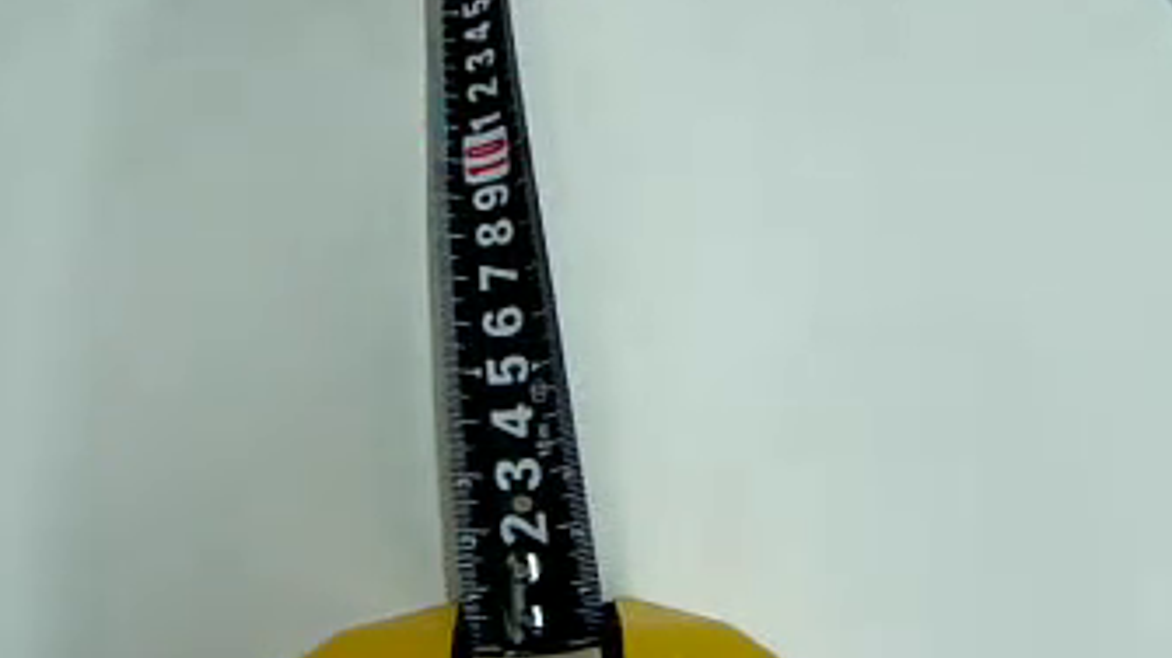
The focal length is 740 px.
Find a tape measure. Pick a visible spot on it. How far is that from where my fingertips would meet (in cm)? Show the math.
Where the fingertips would meet: at (563, 602), depth ≈ 12.5 cm
Tape measure: at (523, 561), depth ≈ 11.8 cm
Forward = object depth - fingertip depth = 11.8 - 12.5 = -0.7 cm
Right of the fingertips ≈ -0.7 cm
Down from the fingertips ≈ -1.1 cm
Total distance = sqrt(forward^2 + right^2 + down^2) = sqrt((-0.7)^2 + (-0.7)^2 + (-1.1)^2) = 1.5 cm
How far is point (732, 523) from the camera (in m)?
0.136
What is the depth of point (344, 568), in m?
0.132
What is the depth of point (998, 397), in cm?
14.6
